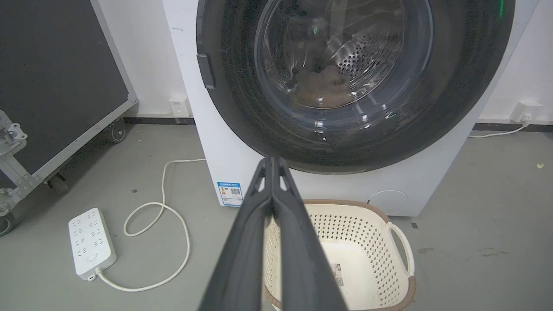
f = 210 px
From this vantage point, how far off is the cream perforated basket, in centimeters? Leave out the unit. 56.8
the power strip near (95, 256) how wide
Use centimeters. Leave out the unit. 11.4
Say which is nearer to the lens: the machine near (342, 85) or the power strip near (95, 256). machine
Work out how far the machine near (342, 85) is from the power strip near (95, 256). Use centimeters. Leave out the unit. 80.3
